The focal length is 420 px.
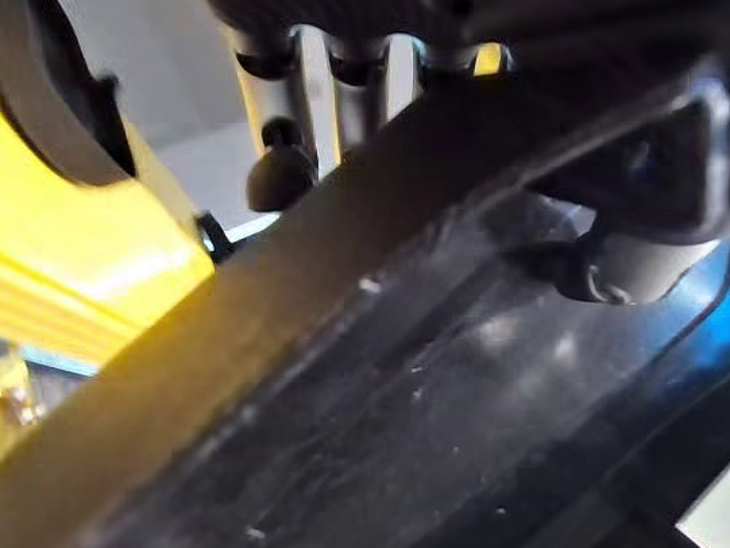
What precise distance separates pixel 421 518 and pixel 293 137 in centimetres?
13.1

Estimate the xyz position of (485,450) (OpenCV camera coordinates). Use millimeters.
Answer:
(42, 62, 142)

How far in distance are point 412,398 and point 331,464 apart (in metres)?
0.024

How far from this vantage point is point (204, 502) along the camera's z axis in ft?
0.250

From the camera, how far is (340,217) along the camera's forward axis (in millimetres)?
65

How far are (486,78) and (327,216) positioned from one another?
3.4 cm

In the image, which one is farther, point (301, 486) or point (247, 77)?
point (247, 77)

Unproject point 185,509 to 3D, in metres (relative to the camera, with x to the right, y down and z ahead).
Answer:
(-0.030, 0.040, 0.072)

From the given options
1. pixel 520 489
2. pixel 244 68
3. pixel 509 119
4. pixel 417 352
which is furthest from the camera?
pixel 520 489

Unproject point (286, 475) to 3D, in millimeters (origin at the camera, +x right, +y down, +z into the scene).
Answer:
(-16, 43, 88)

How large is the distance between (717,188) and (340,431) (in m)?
0.078

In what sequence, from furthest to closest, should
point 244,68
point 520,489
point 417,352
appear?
point 520,489 → point 244,68 → point 417,352

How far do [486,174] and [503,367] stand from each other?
0.257 ft

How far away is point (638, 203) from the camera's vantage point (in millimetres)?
62

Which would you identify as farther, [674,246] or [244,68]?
[244,68]

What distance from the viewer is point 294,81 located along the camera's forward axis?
0.113 m

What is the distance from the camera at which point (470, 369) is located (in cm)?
11.1

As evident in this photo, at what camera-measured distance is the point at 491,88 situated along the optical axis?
0.065m

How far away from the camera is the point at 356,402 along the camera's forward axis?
0.288ft

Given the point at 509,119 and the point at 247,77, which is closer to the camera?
the point at 509,119

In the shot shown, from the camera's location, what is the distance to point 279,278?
2.47 inches

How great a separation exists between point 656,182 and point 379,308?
0.146ft

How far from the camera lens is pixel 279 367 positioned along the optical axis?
5.4cm
